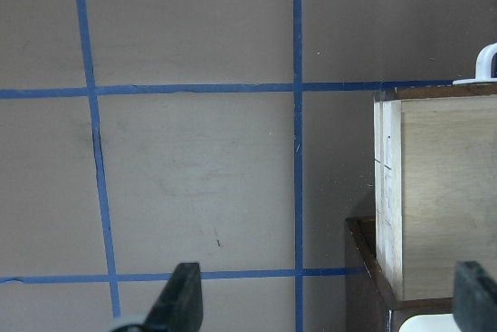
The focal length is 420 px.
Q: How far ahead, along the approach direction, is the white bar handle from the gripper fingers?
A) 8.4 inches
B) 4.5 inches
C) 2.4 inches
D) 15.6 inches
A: A) 8.4 inches
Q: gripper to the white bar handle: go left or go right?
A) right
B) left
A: A) right
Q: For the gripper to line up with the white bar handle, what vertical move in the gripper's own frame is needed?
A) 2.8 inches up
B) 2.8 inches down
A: A) 2.8 inches up
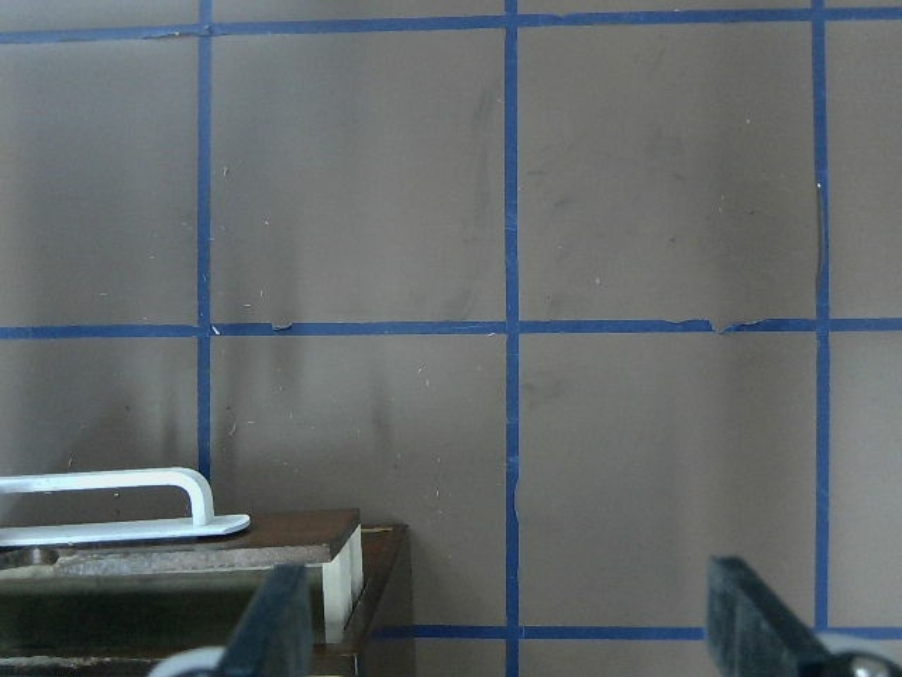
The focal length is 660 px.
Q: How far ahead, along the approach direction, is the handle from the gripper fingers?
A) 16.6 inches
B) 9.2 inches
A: B) 9.2 inches
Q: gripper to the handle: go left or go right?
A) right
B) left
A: B) left
